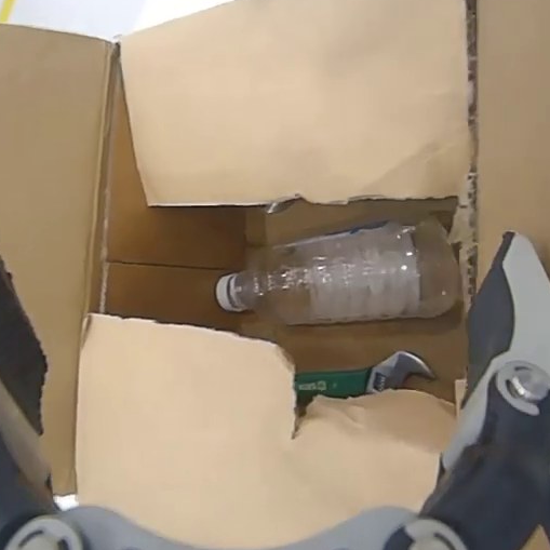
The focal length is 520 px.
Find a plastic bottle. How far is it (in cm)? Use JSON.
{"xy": [347, 287], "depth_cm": 35.9}
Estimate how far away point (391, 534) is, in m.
0.063
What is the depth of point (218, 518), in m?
0.254
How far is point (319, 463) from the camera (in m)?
0.230
